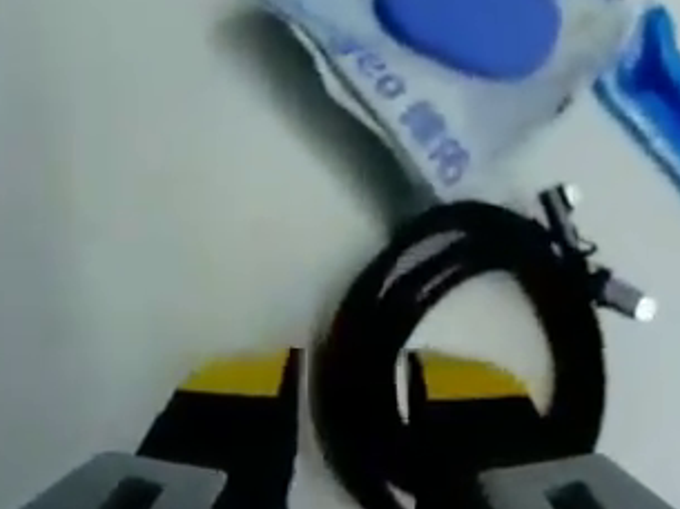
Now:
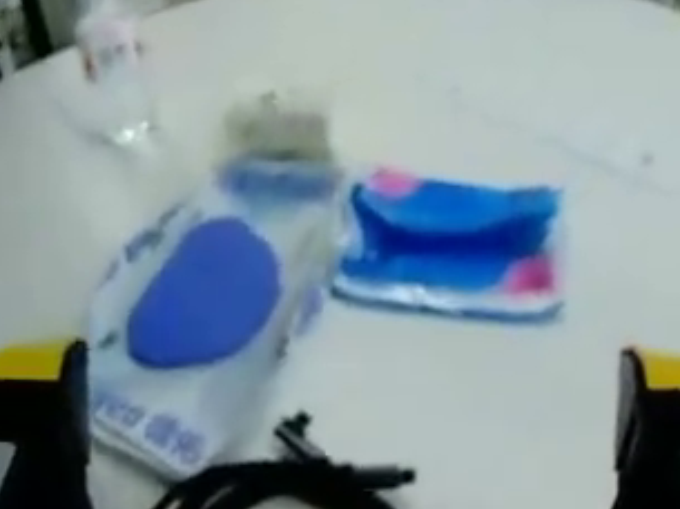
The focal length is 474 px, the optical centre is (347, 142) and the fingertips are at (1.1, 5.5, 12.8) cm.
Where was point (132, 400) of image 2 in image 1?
[390, 66]
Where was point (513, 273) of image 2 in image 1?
out of view
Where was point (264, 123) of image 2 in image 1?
out of view
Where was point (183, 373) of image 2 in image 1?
[440, 69]
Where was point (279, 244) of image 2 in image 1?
[563, 6]
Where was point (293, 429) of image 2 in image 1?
[561, 201]
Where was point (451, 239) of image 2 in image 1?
out of view
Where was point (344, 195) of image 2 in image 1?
[639, 8]
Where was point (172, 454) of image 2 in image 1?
[430, 160]
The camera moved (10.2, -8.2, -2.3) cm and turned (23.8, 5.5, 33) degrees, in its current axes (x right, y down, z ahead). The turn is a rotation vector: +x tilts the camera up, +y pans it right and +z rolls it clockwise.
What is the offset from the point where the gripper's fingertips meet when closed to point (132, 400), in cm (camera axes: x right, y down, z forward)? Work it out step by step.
In image 1: (390, 66)
Lens distortion: too large to triangulate
Depth: about 18.1 cm
Right of the camera: about -10.0 cm
Down from the camera: about 12.1 cm
Offset = (right, down, depth) - fingertips = (-10.0, 12.1, 18.1) - (1.1, 5.5, 12.8) = (-11.1, 6.6, 5.3) cm
Would closing now pinch that exact spot? no
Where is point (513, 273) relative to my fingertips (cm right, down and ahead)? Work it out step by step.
In image 1: out of view, so can't triangulate
Depth: about 25.4 cm
Right of the camera: about 9.6 cm
Down from the camera: about 7.5 cm
Offset = (right, down, depth) - fingertips = (9.6, 7.5, 25.4) - (1.1, 5.5, 12.8) = (8.5, 2.0, 12.6) cm
Would closing now pinch that exact spot? no
